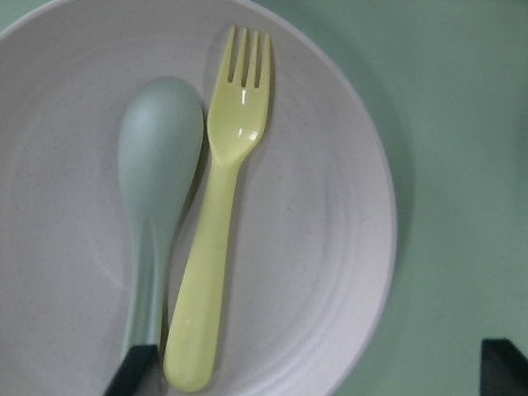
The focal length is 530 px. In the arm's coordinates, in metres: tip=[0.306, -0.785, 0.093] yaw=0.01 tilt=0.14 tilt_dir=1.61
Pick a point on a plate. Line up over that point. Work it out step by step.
Plate: at (24, 241)
Spot straight below the gripper: (306, 296)
Error right in the picture ≈ -0.129 m
Error up in the picture ≈ 0.028 m
Picture right, in the arm's axes = (cos(yaw), sin(yaw)) = (cos(0.01), sin(0.01)) = (1.000, 0.010)
Picture up, in the arm's axes = (-sin(yaw), cos(yaw)) = (-0.010, 1.000)
Move = error right · picture right + error up · picture up = -0.129 · (1.000, 0.010) + 0.028 · (-0.010, 1.000) = (-0.129, 0.027) m
New position = tip + move = (0.306, -0.785) + (-0.129, 0.027) = (0.177, -0.758) m
Length of the move = √((-0.129)² + 0.027²) = 0.132 m
Lined up to begin with (within 0.02 m)? 0.132 ≥ 0.02, so no
